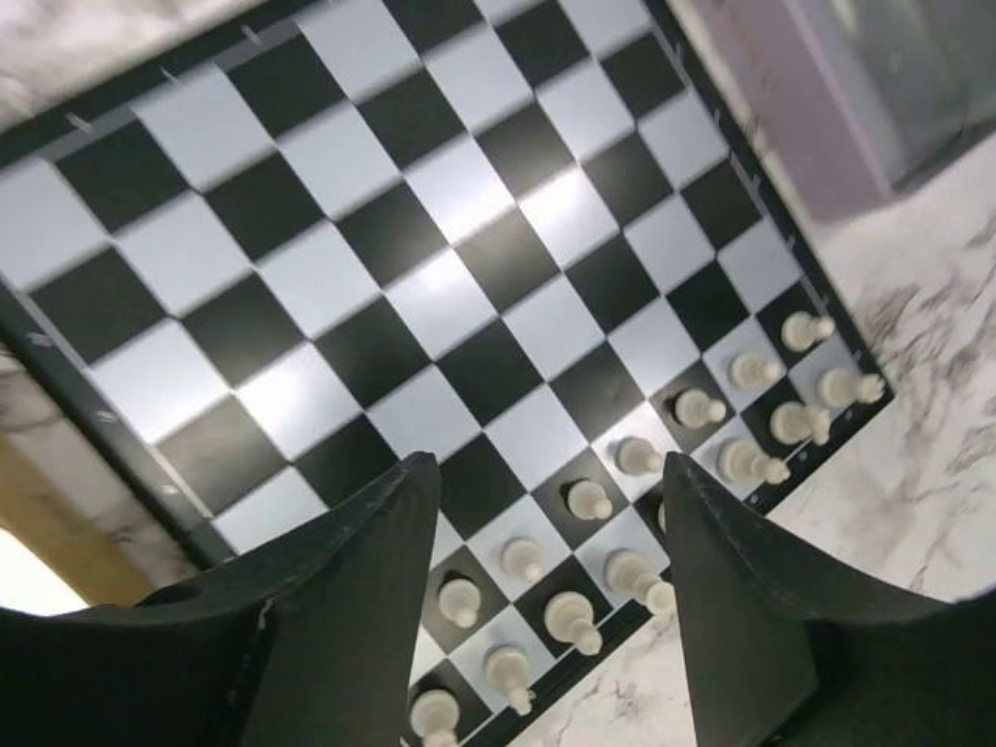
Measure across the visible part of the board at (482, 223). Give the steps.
Real span ≈ 27.6 cm
Endpoints: (153, 510), (686, 47)
Span in pixels = √((686 - 153)² + (510 - 47)²) = 706 px
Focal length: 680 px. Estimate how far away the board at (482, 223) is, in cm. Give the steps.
Distance = focal length × real span / span in pixels = 680 × 27.6 / 706 = 26.6 cm
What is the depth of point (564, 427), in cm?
27.4
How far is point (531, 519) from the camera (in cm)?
27.1
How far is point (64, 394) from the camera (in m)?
0.222
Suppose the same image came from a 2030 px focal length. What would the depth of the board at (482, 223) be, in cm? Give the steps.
Distance = focal length × real span / span in pixels = 2030 × 27.6 / 706 = 79.4 cm
